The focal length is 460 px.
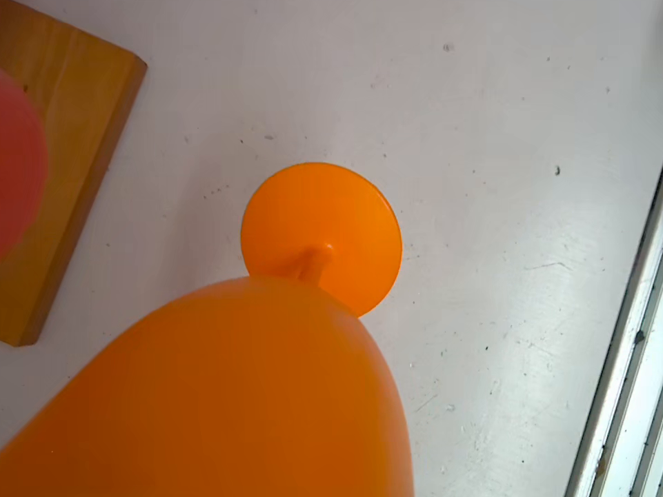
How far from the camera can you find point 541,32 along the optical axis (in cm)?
34.5

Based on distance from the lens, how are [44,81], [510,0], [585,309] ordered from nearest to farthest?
[585,309]
[510,0]
[44,81]

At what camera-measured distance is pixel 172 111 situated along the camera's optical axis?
1.247 ft

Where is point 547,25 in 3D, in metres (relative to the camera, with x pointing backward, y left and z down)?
(-0.345, -0.168, -0.161)

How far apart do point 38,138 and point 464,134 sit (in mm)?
264

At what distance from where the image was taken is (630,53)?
0.334 metres

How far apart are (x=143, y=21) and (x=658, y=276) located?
1.433ft

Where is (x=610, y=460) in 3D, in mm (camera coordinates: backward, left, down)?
(-314, -211, 150)

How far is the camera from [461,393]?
13.11 inches

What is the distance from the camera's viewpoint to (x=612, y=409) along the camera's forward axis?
31.6 centimetres

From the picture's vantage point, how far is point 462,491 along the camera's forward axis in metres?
0.327

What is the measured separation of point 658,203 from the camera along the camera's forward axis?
1.069 ft

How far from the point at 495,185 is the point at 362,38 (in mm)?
146

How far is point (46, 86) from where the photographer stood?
0.372 meters

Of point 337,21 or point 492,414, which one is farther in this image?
point 337,21

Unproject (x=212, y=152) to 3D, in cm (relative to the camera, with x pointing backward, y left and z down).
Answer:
(-37.3, 8.6, -6.7)

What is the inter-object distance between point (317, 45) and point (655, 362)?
1.129 feet

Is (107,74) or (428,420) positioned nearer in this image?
(428,420)

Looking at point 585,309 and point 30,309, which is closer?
point 585,309

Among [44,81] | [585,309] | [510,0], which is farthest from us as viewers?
[44,81]

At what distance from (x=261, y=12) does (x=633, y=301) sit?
13.85 inches

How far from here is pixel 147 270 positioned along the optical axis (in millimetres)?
373

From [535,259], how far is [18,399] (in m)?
0.399
